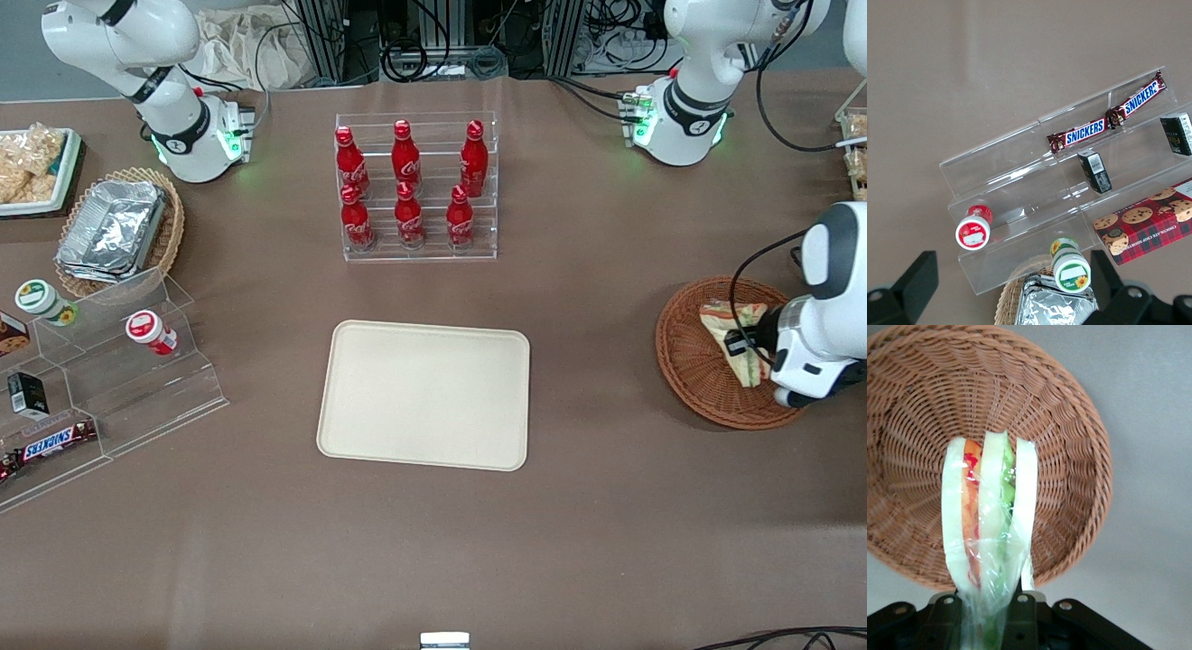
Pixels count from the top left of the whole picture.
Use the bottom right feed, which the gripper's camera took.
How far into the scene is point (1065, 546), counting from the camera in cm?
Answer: 29.1
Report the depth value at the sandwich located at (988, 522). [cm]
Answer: 12.9
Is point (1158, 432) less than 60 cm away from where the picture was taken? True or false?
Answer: True
